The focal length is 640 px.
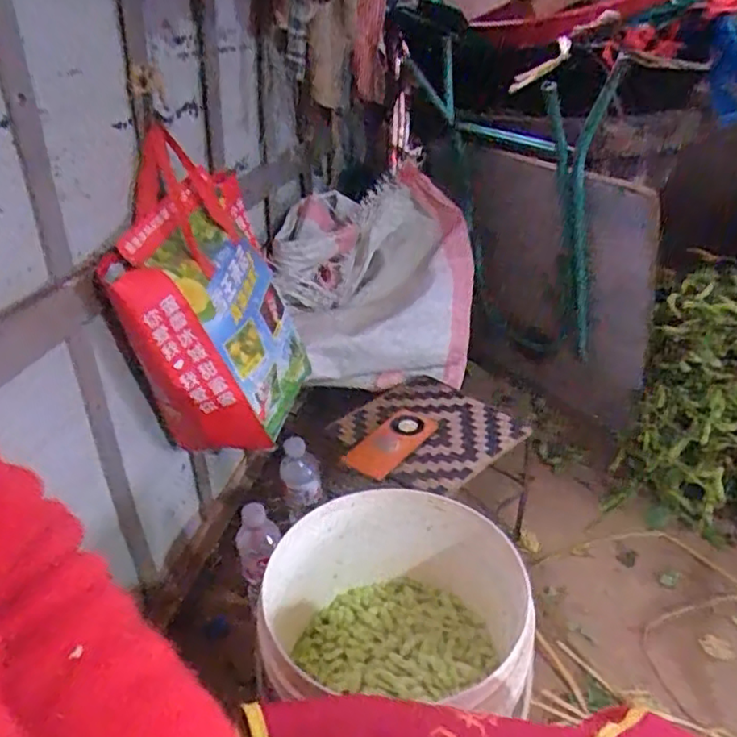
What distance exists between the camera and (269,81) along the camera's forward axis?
940 millimetres

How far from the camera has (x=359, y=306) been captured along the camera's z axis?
1077 millimetres

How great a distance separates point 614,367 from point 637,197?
1.522ft

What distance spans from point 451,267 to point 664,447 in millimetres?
484

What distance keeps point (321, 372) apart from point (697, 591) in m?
0.668

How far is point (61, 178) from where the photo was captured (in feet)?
2.013

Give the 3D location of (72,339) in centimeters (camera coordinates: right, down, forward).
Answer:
(-31.2, -3.1, 67.2)

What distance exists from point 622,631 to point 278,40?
972 mm

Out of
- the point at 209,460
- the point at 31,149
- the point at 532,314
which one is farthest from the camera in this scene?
the point at 532,314

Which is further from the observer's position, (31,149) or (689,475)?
(689,475)

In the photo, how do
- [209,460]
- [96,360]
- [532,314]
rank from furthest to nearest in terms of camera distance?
1. [532,314]
2. [209,460]
3. [96,360]

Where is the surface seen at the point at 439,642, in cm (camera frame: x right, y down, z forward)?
(8.1, 31.0, 72.0)

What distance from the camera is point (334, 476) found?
38.72 inches

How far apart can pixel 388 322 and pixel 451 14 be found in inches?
23.82

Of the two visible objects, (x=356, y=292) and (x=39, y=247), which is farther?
(x=356, y=292)

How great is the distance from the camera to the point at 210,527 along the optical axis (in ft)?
3.369

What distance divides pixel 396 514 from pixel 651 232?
2.168 ft

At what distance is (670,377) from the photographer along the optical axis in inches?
44.47

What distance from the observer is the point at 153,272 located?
0.694 meters

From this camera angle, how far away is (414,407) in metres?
1.005

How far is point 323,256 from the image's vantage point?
3.493ft

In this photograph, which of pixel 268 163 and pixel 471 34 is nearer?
pixel 268 163

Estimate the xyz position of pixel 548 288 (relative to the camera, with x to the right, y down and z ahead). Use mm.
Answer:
(379, -169, 1337)
